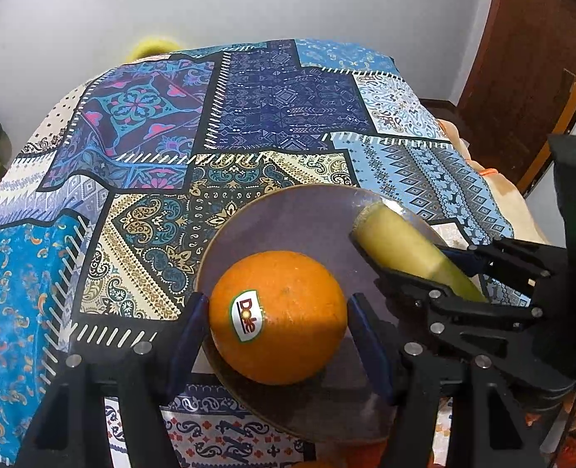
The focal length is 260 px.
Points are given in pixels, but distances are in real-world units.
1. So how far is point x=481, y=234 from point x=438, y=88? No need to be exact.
roughly 195 centimeters
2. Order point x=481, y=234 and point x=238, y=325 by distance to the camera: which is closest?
point x=238, y=325
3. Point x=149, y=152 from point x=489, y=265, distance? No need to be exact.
roughly 32 centimeters
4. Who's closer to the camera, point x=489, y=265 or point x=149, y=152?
point x=489, y=265
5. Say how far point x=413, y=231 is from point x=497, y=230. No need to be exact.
roughly 14 centimeters
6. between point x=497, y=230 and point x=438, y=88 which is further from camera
point x=438, y=88
